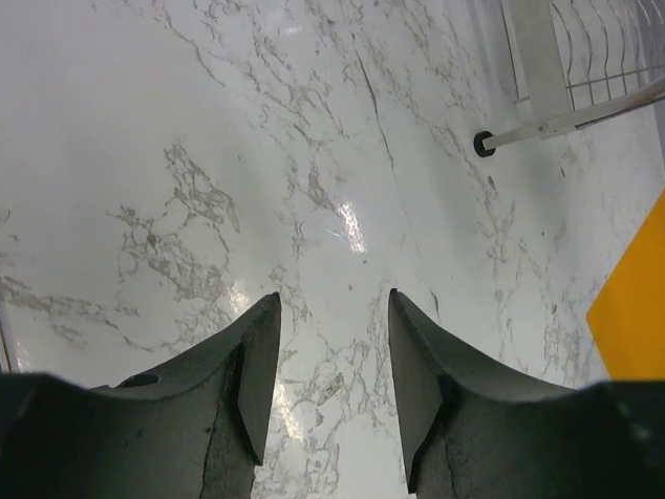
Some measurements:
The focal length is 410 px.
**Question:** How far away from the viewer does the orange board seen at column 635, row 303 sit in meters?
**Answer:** 0.531 metres

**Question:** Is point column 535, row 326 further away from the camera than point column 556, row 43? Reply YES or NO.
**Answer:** YES

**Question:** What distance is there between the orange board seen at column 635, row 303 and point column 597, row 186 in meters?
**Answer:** 0.172 metres

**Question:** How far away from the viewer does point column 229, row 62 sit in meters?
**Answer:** 0.253 metres

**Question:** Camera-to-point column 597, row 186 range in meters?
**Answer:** 0.493 metres

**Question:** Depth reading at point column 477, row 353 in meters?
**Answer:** 0.091 metres

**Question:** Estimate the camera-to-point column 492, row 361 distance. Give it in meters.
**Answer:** 0.085 metres

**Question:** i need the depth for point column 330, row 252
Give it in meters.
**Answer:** 0.288 metres

